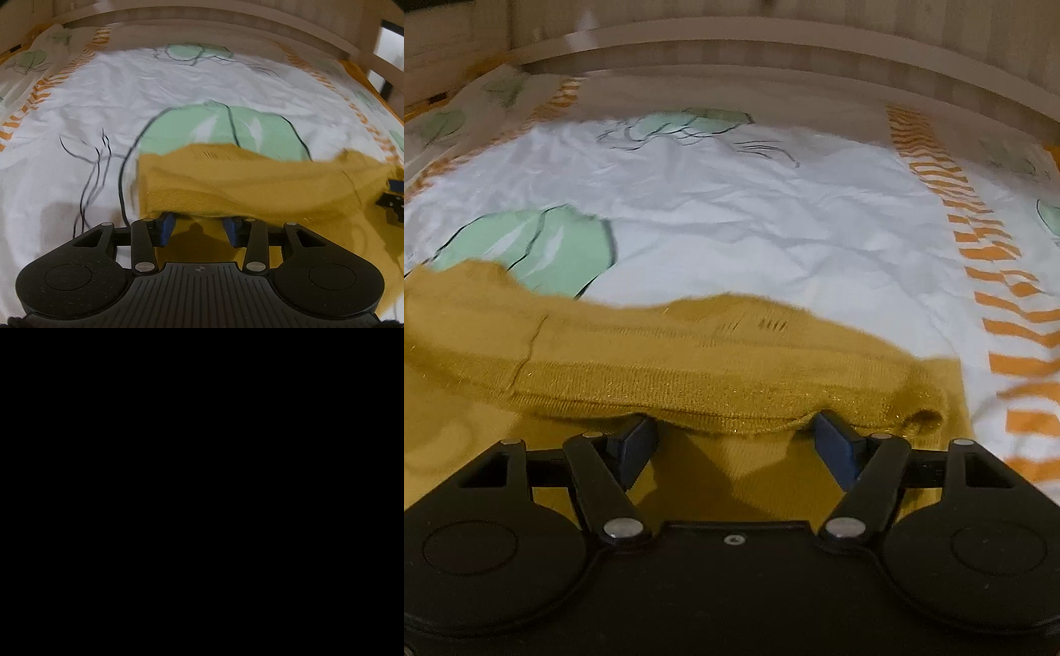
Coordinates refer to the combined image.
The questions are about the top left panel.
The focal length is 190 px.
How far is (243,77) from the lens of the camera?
0.354 meters

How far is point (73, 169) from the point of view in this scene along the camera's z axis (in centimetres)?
16.6

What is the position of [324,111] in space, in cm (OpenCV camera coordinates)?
(24.6, -11.3, 30.1)

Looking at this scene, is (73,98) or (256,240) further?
(73,98)

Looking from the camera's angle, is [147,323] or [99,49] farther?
[99,49]

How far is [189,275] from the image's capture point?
57 mm

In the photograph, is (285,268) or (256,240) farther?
(256,240)

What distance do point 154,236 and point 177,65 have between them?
0.413m

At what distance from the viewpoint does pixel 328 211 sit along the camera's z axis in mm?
129

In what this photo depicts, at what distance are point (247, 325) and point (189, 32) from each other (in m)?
0.814

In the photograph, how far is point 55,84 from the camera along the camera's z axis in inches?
11.99

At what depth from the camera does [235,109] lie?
246 millimetres

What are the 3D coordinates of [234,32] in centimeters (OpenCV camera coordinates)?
(14.6, -58.3, 63.6)

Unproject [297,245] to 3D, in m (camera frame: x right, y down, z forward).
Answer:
(0.042, 0.033, 0.069)

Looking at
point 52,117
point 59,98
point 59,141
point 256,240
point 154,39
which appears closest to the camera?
point 256,240

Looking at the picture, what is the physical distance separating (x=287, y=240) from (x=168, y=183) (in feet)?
0.296

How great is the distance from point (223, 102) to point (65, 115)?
0.827ft

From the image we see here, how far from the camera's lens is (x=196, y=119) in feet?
0.765

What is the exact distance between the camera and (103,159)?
0.183 meters

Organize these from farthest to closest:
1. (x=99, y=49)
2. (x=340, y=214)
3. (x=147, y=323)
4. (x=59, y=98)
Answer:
(x=99, y=49), (x=59, y=98), (x=340, y=214), (x=147, y=323)

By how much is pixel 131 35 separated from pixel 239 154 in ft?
2.291

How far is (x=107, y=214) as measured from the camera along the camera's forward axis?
14.1cm
